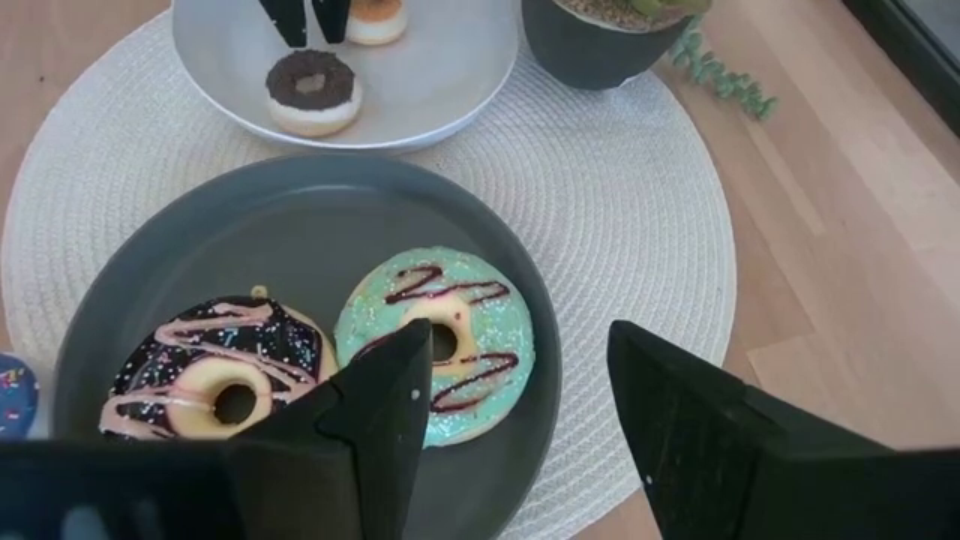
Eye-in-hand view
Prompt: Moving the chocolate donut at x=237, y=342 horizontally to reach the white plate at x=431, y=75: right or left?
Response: right

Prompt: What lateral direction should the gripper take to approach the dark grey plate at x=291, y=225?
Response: left

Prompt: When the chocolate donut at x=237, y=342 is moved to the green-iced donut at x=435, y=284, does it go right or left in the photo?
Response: right

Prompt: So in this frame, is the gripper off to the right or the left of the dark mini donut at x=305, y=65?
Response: right

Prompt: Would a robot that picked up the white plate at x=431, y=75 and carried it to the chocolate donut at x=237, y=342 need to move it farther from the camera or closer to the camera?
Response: closer

